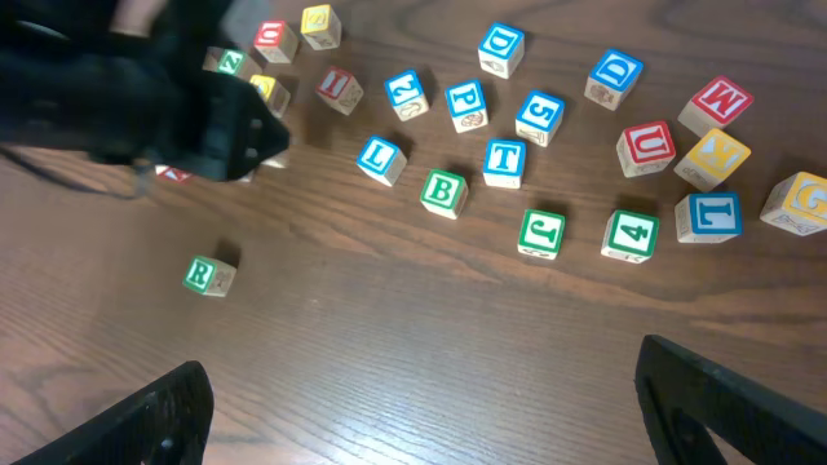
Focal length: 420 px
> From the camera's view, which side of the green cube near (629, 238) faces away from the green-edged block near (443, 195), right or left, so a sideways reach there won't hit the green-edged block near (443, 195)?
right
> Would you be wrong to say the green cube near (629, 238) is in neither the centre nor the left of the picture?
no
